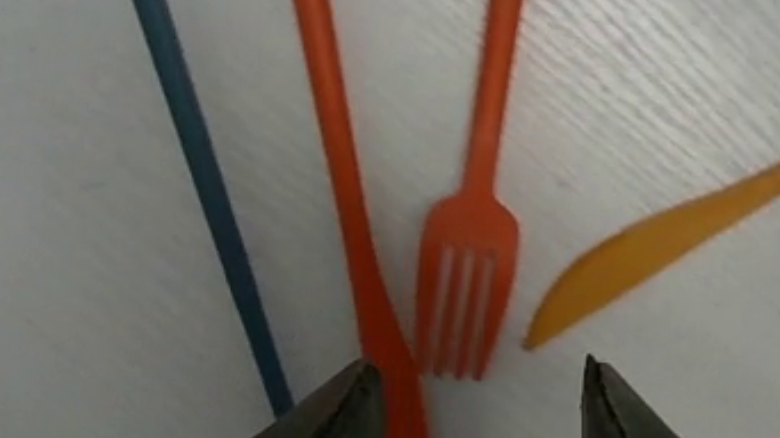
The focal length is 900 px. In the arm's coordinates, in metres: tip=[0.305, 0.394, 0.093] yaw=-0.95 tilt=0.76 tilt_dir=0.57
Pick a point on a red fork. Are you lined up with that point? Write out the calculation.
Red fork: pixel (468, 272)
Going straight down, the gripper lands at: (480, 317)
Offset right in the picture ≈ -0.003 m
Offset up in the picture ≈ 0.011 m
Picture right, in the arm's axes = (cos(yaw), sin(yaw)) = (cos(-0.95), sin(-0.95)) = (0.582, -0.813)
Picture up, in the arm's axes = (-sin(yaw), cos(yaw)) = (0.813, 0.582)
Move = offset right × picture right + offset up × picture up = -0.003 × (0.582, -0.813) + 0.011 × (0.813, 0.582) = (0.007, 0.009) m
Target = tip + move = (0.305, 0.394) + (0.007, 0.009) = (0.312, 0.403) m
Length of the move = √(0.007² + 0.009²) = 0.011 m
Lined up (within 0.02 m)? 0.011 < 0.02, so yes
